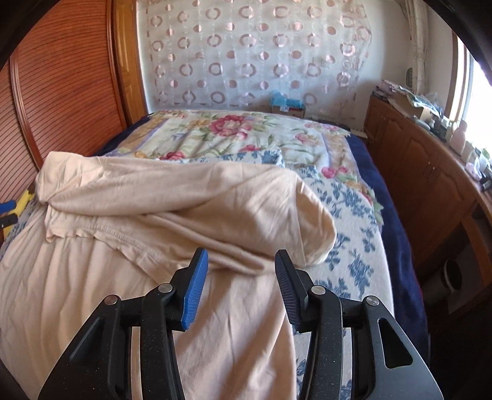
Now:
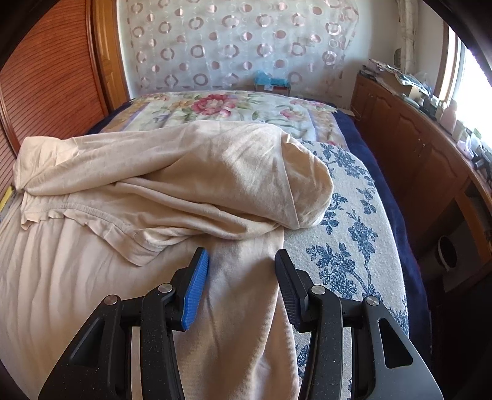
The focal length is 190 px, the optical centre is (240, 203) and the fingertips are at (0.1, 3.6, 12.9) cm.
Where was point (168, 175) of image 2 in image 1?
[197, 214]
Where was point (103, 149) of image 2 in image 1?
[131, 177]
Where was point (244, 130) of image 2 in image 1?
[265, 179]
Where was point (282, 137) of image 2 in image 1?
[296, 186]
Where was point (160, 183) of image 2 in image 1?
[190, 220]
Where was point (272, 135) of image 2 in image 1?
[288, 184]
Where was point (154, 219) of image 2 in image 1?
[183, 252]
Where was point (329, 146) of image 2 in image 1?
[339, 185]
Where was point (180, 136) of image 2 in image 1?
[207, 178]
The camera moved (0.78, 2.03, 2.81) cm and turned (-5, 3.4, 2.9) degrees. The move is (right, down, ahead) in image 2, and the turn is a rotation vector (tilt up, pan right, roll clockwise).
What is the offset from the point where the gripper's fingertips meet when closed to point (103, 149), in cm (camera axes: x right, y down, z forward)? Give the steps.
Match in image 1: (131, 177)
Lens distortion: too large to triangulate
Depth by eye ~ 16.9 cm
Right of the camera ~ -15.6 cm
Down from the camera ~ -6.2 cm
From the fingertips = (right, down, depth) - fingertips = (-15.6, -6.2, 16.9) - (0.1, 3.6, 12.9) = (-15.7, -9.8, 4.0) cm
If I closed now, would that point be between the fingertips? no
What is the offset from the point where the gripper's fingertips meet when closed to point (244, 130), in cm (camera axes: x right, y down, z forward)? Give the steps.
Match in image 1: (265, 179)
Lens distortion: too large to triangulate
Depth by eye ~ 14.5 cm
Right of the camera ~ 0.3 cm
Down from the camera ~ -5.9 cm
From the fingertips = (right, down, depth) - fingertips = (0.3, -5.9, 14.5) - (0.1, 3.6, 12.9) = (0.2, -9.5, 1.6) cm
If I closed now, would that point be between the fingertips? no
